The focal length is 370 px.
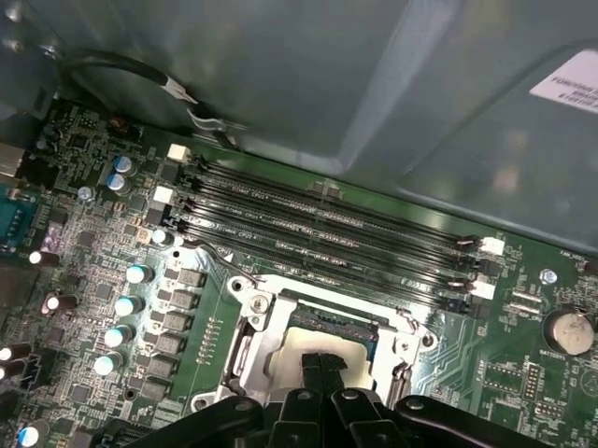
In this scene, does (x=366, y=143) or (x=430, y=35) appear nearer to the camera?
(x=430, y=35)

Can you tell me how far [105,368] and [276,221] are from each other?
0.10 metres

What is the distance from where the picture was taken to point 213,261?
0.575 feet

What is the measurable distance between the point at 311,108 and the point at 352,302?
92 mm

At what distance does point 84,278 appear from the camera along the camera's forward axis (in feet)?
0.56

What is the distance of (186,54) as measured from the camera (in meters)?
0.12

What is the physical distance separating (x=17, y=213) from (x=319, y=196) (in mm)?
140

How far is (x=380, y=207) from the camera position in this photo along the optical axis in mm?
182

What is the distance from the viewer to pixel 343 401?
0.358 ft

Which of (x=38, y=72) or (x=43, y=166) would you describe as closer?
(x=38, y=72)

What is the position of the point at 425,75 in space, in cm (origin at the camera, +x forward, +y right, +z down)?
(8.9, 3.1, -3.7)

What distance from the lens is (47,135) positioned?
17.4 cm

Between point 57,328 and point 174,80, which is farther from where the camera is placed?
point 57,328

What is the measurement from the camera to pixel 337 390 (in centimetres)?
11.9

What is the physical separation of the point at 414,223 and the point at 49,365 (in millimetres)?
181

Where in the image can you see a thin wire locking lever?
(209, 249)

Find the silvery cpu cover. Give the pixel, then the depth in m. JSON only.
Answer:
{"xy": [255, 362], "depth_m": 0.165}

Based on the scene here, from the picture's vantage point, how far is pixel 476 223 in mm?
183

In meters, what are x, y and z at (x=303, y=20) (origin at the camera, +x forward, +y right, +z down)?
(0.089, 0.002, -0.050)
